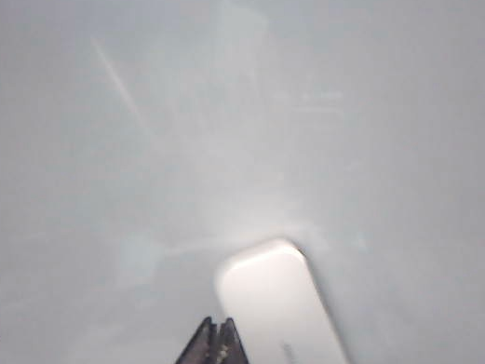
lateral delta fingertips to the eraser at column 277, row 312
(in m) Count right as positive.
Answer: +0.018
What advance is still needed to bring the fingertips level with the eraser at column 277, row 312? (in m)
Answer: 0.127
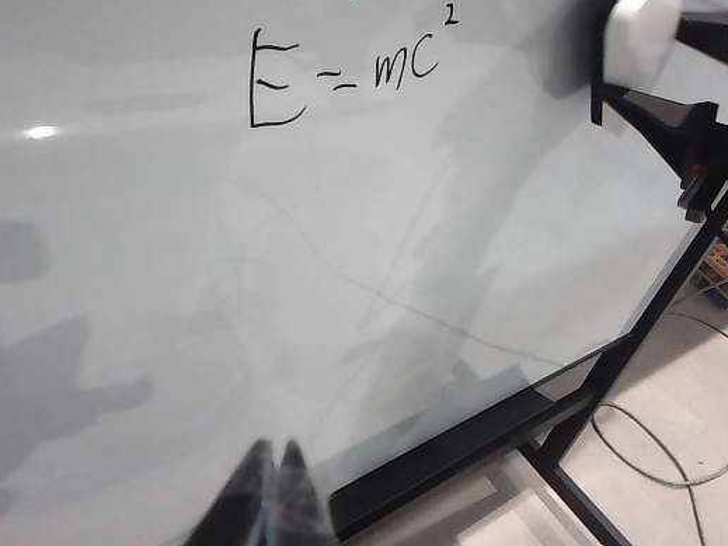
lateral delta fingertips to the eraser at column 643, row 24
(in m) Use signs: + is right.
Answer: +0.202
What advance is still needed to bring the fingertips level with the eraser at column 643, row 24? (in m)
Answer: 0.357
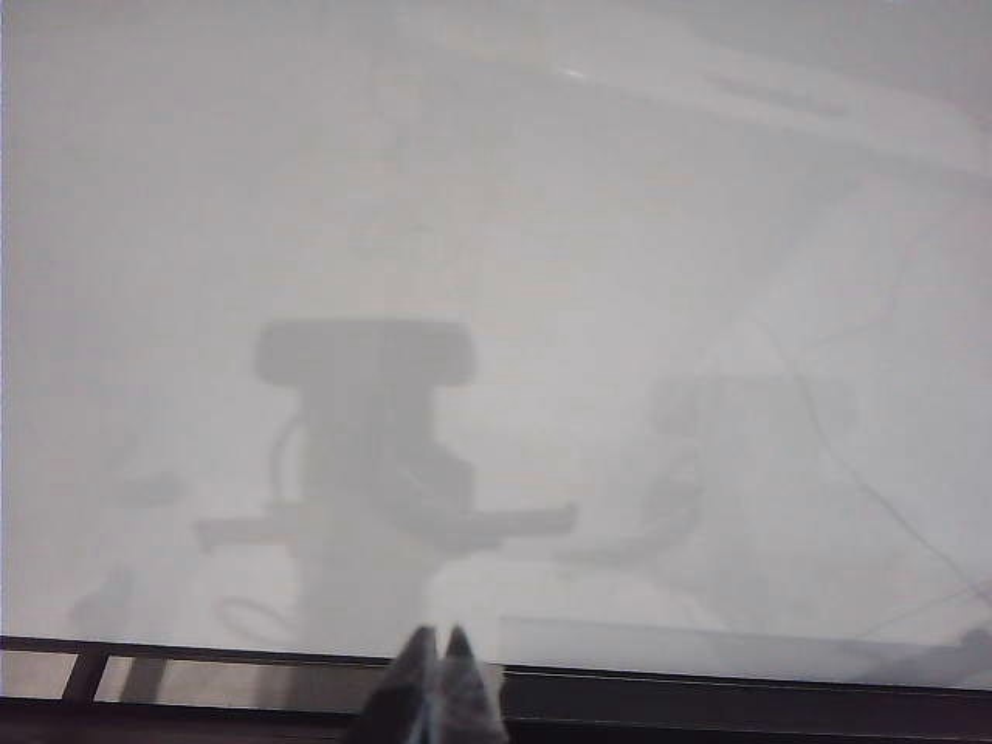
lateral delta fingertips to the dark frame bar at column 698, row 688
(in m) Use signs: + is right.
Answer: +0.114
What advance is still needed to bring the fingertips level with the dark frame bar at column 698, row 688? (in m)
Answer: 0.200
